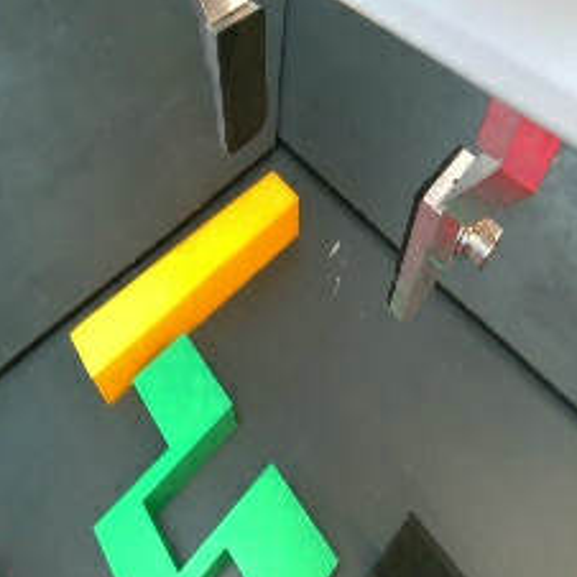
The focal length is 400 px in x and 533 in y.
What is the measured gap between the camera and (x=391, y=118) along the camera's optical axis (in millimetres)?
372

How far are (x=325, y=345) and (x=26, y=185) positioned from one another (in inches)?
10.23

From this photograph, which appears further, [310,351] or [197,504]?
[310,351]

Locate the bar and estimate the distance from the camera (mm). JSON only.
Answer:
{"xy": [192, 284], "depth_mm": 315}

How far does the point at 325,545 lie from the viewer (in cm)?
23.8

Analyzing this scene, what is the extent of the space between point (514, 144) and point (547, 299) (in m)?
0.268

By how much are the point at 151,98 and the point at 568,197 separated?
1.161ft

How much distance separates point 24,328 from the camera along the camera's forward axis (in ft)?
1.052

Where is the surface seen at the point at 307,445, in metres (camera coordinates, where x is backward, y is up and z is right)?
(-0.295, -0.087, 0.014)

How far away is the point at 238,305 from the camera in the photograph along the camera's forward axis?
351 millimetres

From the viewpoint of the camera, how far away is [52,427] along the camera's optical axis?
0.991 feet

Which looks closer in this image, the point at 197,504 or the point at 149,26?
the point at 197,504

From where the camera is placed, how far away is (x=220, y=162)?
40.2 cm

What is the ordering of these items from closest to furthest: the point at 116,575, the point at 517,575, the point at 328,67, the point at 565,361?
1. the point at 116,575
2. the point at 517,575
3. the point at 565,361
4. the point at 328,67

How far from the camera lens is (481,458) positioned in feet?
0.955

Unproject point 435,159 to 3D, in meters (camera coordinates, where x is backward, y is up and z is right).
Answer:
(-0.353, 0.086, 0.131)

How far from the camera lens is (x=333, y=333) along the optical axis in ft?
1.111

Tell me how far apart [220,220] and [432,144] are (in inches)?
7.67
